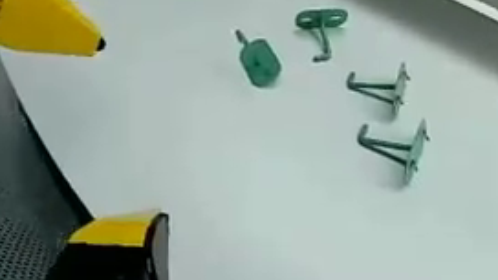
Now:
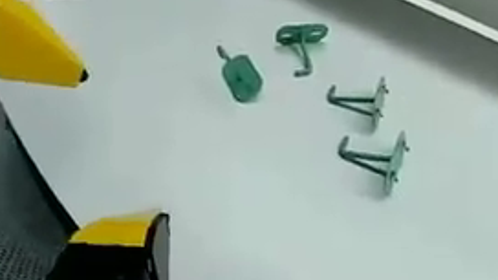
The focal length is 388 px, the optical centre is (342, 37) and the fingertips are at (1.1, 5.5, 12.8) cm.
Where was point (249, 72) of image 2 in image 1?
[268, 56]
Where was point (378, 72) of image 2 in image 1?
[398, 58]
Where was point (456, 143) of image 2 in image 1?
[476, 133]
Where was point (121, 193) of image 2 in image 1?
[134, 176]
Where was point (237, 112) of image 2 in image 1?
[254, 97]
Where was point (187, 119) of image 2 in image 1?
[204, 103]
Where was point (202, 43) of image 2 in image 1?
[220, 27]
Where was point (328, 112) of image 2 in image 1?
[348, 98]
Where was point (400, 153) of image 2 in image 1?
[420, 142]
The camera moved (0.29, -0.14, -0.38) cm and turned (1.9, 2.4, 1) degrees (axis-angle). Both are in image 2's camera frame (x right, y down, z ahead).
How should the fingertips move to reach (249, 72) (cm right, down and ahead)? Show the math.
Same point in image 1: (268, 56)
Lens distortion: small
Corrected for the turn = (268, 56) rotated by (-1.9, -2.4, -1) degrees = (251, 71)
Shift in x = 251 - 249 = 2 px, too small to triangulate
Depth by eye ≈ 28.7 cm
Right of the camera ≈ -7.0 cm
Down from the camera ≈ 2.7 cm
From the fingertips = (right, down, depth) - fingertips = (-7.0, 2.7, 28.7) - (1.1, 5.5, 12.8) = (-8.1, -2.8, 15.9) cm
Between the fingers? no
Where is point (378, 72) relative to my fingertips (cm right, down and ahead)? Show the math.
Same point in image 1: (398, 58)
Lens distortion: small
Corrected for the turn = (398, 58) rotated by (-1.9, -2.4, -1) degrees = (382, 70)
Shift in x = 382 - 378 = 4 px, too small to triangulate
Depth by eye ≈ 32.2 cm
Right of the camera = (x - centre x) * depth / focal length = (378 - 342) * 32.2 / 388 = 3.0 cm
Down from the camera = (y - centre y) * depth / focal length = (72 - 37) * 32.2 / 388 = 2.9 cm
From the fingertips = (right, down, depth) - fingertips = (3.0, 2.9, 32.2) - (1.1, 5.5, 12.8) = (1.9, -2.6, 19.4) cm
Between the fingers? no
